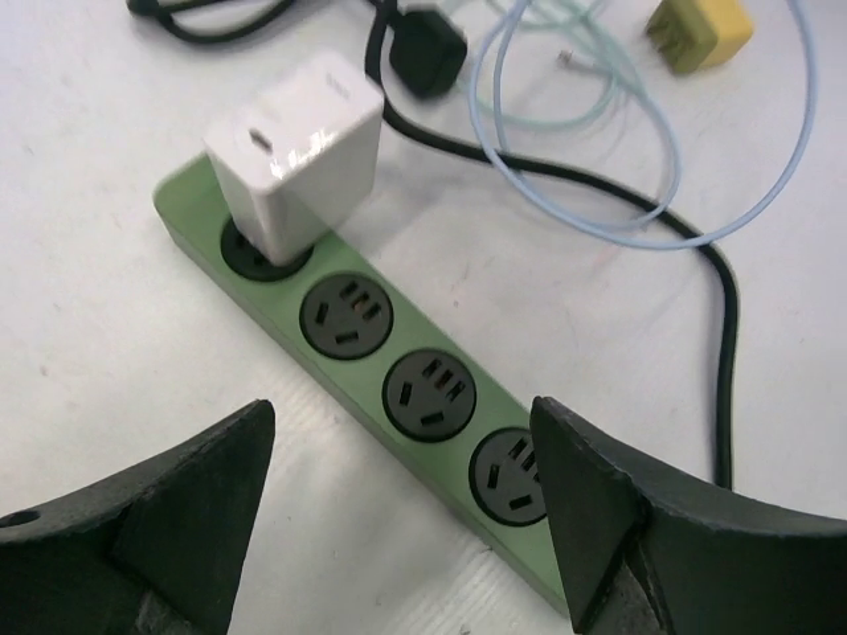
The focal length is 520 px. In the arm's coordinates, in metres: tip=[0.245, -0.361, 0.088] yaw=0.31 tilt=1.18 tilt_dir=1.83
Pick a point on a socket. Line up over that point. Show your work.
Socket: at (428, 389)
Going straight down, the gripper lands at: (392, 427)
Gap right in the image ≈ 0.013 m
Gap up in the image ≈ 0.015 m
Image right, in the arm's axes = (cos(yaw), sin(yaw)) = (cos(0.31), sin(0.31)) = (0.952, 0.305)
Image up, in the arm's axes = (-sin(yaw), cos(yaw)) = (-0.305, 0.952)
Move = gap right * image right + gap up * image up = 0.013 * (0.952, 0.305) + 0.015 * (-0.305, 0.952) = (0.008, 0.018) m
New position = tip + move = (0.245, -0.361) + (0.008, 0.018) = (0.253, -0.343) m
Distance to move = sqrt(0.008^2 + 0.018^2) = 0.01970 m
Lined up to begin with (within 0.02 m)? 0.01970 < 0.02, so yes
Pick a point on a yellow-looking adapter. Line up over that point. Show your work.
Yellow-looking adapter: at (695, 33)
Going straight down, the gripper lands at: (392, 427)
Gap right in the image ≈ 0.169 m
Gap up in the image ≈ 0.225 m
Image right, in the arm's axes = (cos(yaw), sin(yaw)) = (cos(0.31), sin(0.31)) = (0.952, 0.305)
Image up, in the arm's axes = (-sin(yaw), cos(yaw)) = (-0.305, 0.952)
Move = gap right * image right + gap up * image up = 0.169 * (0.952, 0.305) + 0.225 * (-0.305, 0.952) = (0.092, 0.266) m
New position = tip + move = (0.245, -0.361) + (0.092, 0.266) = (0.337, -0.095) m
Distance to move = sqrt(0.092^2 + 0.266^2) = 0.281 m
Lined up to begin with (within 0.02 m)? 0.281 >= 0.02, so no
